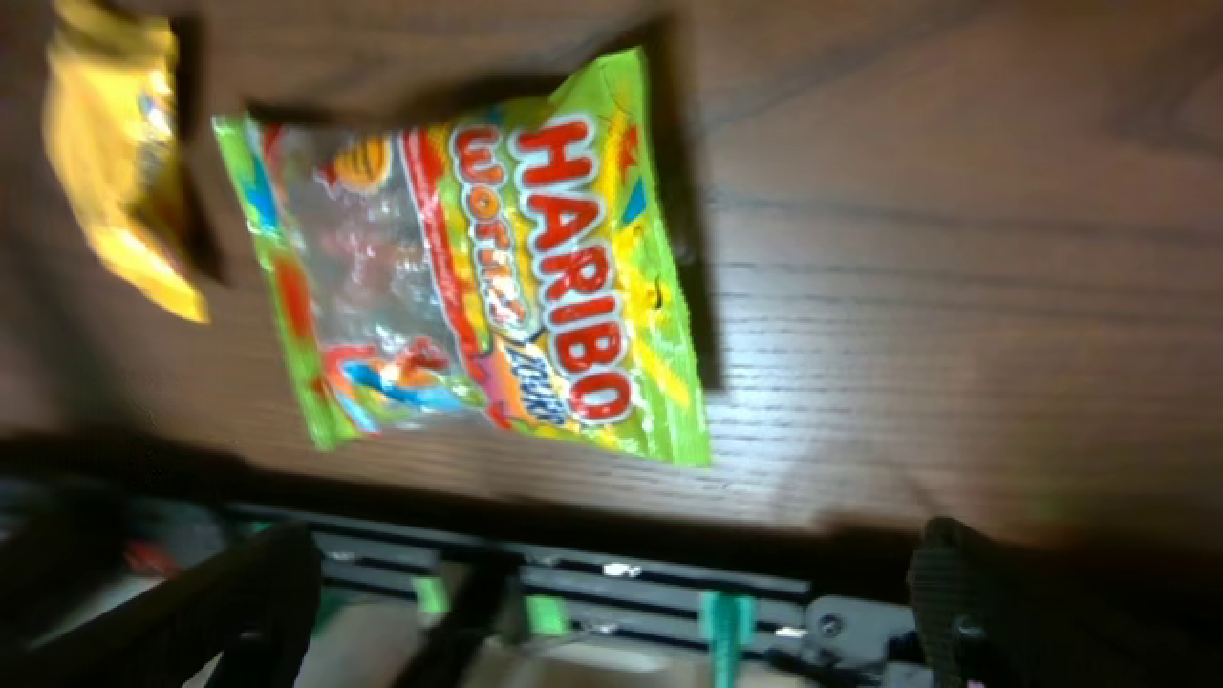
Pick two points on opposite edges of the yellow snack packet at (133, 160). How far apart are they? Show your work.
Actual span ~ 5.4 cm
Edges: (54, 169), (179, 155)
Span in pixels = sqrt((179 - 54)**2 + (169 - 155)**2) = 126 px
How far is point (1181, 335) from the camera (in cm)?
19.3
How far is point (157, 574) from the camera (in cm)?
37.0
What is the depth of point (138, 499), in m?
0.346
